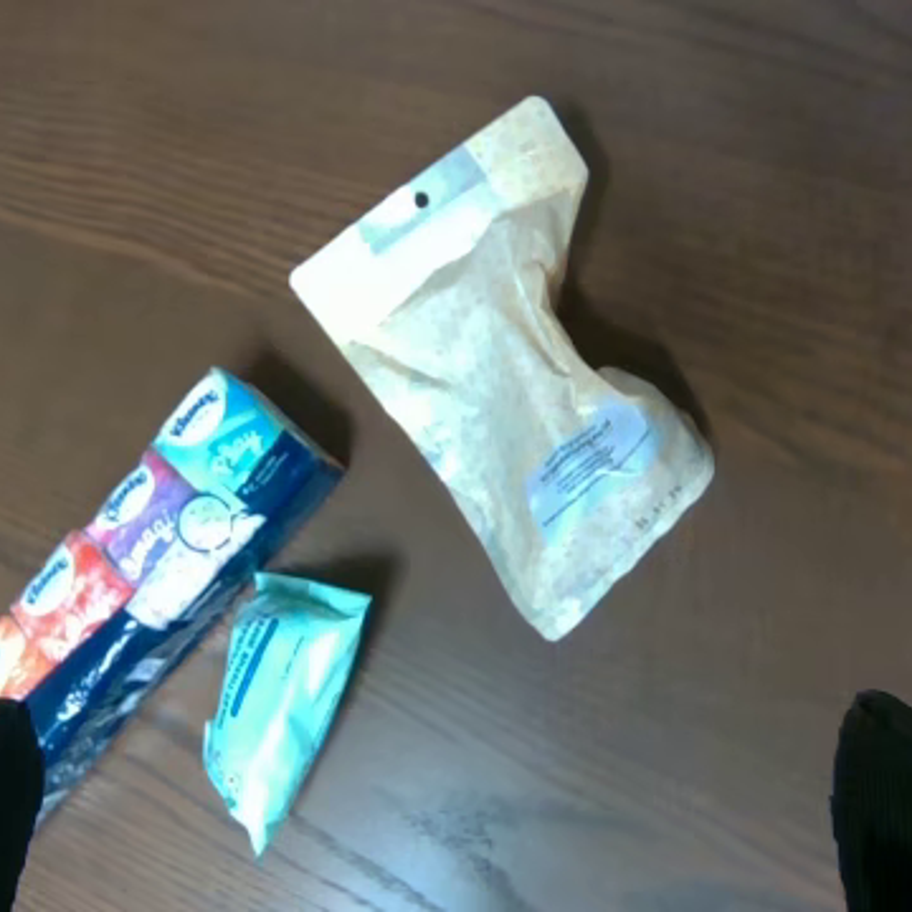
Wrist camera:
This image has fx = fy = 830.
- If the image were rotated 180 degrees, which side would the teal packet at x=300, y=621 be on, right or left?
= right
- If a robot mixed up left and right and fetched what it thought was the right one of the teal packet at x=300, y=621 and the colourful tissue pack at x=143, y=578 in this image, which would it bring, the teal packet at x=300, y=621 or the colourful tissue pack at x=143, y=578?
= the colourful tissue pack
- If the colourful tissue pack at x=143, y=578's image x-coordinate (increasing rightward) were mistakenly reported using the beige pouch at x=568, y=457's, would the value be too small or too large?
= too large
